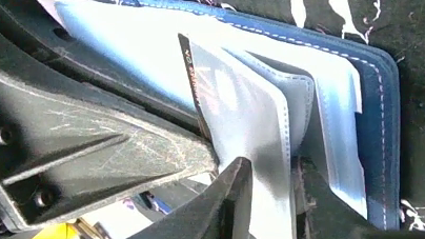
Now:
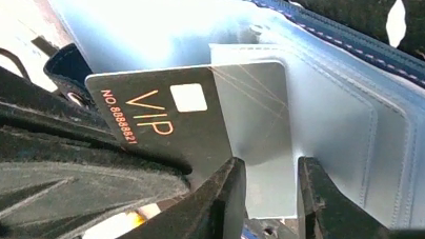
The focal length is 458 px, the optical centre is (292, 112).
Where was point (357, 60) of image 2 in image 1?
[275, 42]
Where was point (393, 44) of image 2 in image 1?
[299, 25]
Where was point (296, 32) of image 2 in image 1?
[228, 30]
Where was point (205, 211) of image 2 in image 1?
on the gripper
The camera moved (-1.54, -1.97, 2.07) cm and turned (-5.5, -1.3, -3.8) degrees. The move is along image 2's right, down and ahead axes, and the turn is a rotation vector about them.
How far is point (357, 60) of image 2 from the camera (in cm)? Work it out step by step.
Same point in image 1: (275, 42)
Lens distortion: small
Corrected for the turn = (275, 42) rotated by (5.5, 1.3, 3.8) degrees = (291, -4)
Parallax in x = 291 - 357 = -66 px
Pixels from centre = 291 - 292 = -1 px
Depth = (focal length * move right - pixels from centre * move ahead) / parallax = (458 * (-1.54) - (-1) * 2.07) / (-66) = (-705.32 - (-2.07)) / (-66) = -703.25 / (-66) = 10.7 cm
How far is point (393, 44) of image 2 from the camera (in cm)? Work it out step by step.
Same point in image 1: (299, 25)
Lens distortion: small
Corrected for the turn = (299, 25) rotated by (5.5, 1.3, 3.8) degrees = (317, -21)
Parallax in x = 317 - 393 = -76 px
Pixels from centre = 317 - 292 = 25 px
Depth = (focal length * move right - pixels from centre * move ahead) / parallax = (458 * (-1.54) - 25 * 2.07) / (-76) = (-705.32 - 51.75) / (-76) = -757.07 / (-76) = 10.0 cm
